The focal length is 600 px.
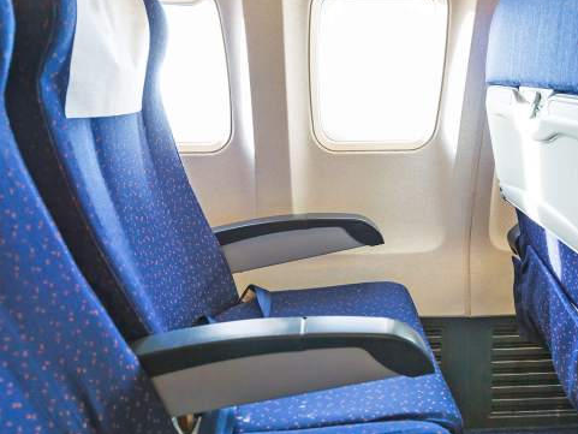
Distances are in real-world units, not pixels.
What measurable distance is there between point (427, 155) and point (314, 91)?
0.49m

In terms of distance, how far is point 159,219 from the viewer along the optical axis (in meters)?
1.47

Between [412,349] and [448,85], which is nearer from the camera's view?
[412,349]

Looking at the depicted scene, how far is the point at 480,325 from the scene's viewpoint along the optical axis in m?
2.31

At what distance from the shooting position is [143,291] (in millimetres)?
1156

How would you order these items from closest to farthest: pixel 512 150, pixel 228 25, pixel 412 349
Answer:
1. pixel 412 349
2. pixel 512 150
3. pixel 228 25

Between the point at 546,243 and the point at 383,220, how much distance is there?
31.0 inches

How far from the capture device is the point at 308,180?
7.31ft

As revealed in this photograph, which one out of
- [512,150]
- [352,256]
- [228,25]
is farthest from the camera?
[352,256]

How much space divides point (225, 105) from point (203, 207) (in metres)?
0.40

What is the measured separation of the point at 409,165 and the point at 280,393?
1308 millimetres

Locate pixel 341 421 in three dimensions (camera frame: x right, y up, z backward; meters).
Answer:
(0.11, -0.42, -1.24)

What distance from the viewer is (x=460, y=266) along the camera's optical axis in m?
2.34

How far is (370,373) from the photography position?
3.55ft

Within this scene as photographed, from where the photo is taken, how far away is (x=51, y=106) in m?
0.96

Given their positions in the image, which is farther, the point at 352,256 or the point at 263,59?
the point at 352,256

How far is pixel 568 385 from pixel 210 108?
1.47 metres

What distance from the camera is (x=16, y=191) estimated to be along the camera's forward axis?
0.86 meters

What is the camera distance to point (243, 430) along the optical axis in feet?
4.06

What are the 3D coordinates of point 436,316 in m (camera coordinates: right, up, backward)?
(0.58, -0.39, -2.34)

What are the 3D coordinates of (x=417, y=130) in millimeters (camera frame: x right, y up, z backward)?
(482, 324, -2229)

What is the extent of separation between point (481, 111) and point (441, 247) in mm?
563

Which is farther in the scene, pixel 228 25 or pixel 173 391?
pixel 228 25
